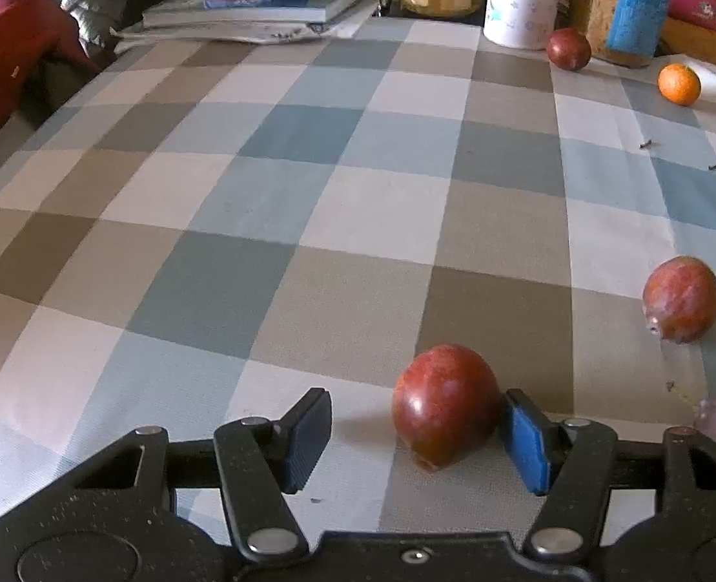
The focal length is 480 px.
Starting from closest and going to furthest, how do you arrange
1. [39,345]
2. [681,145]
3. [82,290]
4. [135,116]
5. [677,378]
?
1. [677,378]
2. [39,345]
3. [82,290]
4. [681,145]
5. [135,116]

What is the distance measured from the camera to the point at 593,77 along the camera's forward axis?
1.104 feet

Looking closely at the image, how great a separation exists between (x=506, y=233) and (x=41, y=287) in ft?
0.805

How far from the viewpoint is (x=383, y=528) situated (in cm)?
14.4

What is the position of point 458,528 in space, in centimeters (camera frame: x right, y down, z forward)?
(3.1, 7.8, 14.2)

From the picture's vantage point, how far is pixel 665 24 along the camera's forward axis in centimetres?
40.7

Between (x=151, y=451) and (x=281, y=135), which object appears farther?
(x=281, y=135)

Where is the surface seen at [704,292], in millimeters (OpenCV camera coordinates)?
(138, 1, 157)

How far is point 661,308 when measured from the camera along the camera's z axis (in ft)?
0.541

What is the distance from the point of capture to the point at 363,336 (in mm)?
192

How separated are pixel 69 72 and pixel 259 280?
0.427 m

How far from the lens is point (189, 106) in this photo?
1.071 feet

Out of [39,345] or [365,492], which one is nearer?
[365,492]

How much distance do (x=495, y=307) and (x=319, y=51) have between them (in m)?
0.286

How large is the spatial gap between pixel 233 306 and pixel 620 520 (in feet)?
0.573

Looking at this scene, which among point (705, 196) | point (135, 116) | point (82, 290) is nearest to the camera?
point (82, 290)

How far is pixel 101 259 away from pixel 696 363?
0.292m

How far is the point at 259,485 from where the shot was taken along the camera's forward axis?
3.02 inches

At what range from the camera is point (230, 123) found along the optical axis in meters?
0.304

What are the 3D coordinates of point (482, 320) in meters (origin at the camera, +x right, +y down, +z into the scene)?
(0.051, 0.012, 0.193)

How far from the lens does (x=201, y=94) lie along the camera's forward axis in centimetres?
33.6

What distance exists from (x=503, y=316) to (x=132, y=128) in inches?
11.40

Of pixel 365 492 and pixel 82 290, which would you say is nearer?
pixel 365 492
